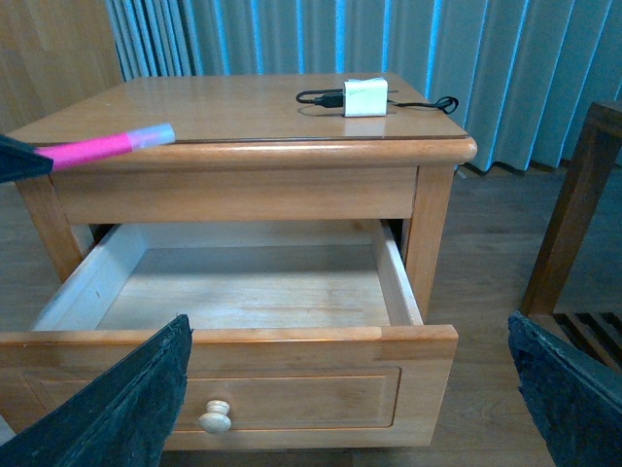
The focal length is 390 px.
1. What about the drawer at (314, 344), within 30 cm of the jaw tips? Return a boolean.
True
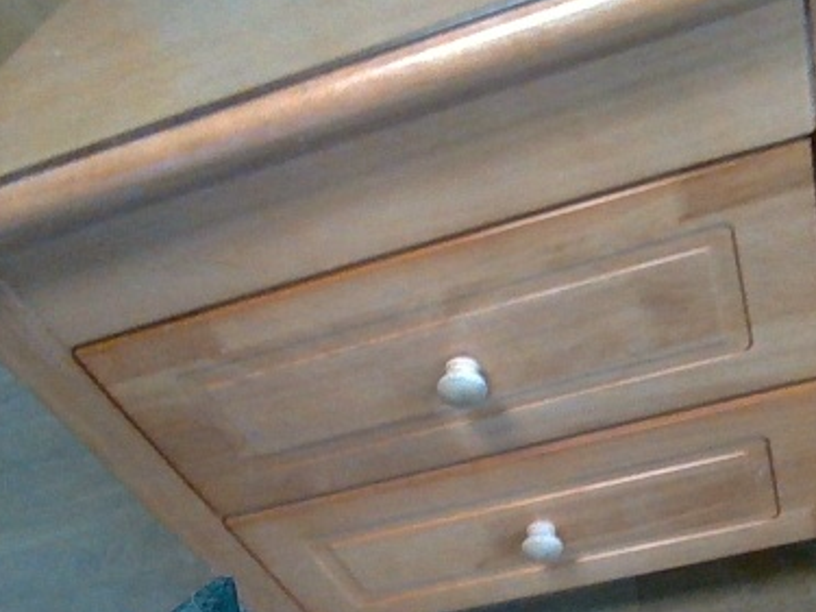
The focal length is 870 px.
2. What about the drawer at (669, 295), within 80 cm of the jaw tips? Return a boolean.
True
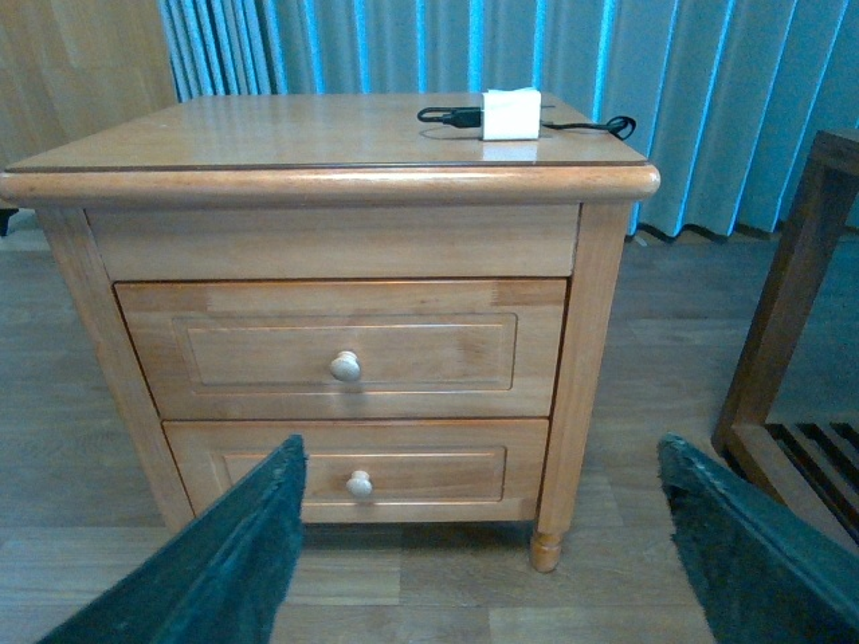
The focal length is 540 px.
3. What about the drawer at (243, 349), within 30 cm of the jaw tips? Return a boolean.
False
